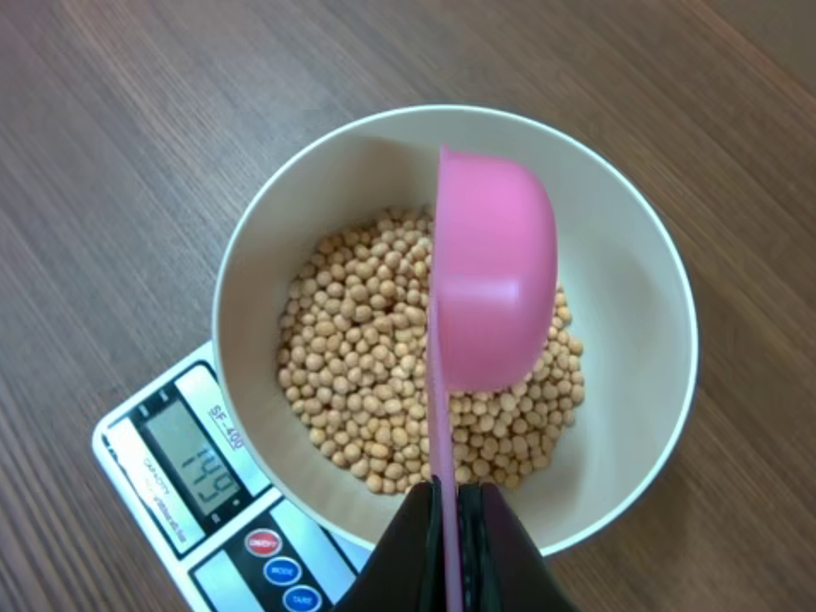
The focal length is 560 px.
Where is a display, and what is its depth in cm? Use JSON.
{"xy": [207, 479], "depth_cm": 23.9}
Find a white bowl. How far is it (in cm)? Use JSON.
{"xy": [363, 171], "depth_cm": 22.7}
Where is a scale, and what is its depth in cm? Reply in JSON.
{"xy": [252, 558], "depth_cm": 23.1}
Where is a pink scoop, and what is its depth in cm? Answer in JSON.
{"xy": [495, 255], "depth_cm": 13.0}
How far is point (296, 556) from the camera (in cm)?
23.0
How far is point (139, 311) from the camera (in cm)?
27.9
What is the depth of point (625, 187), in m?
0.213
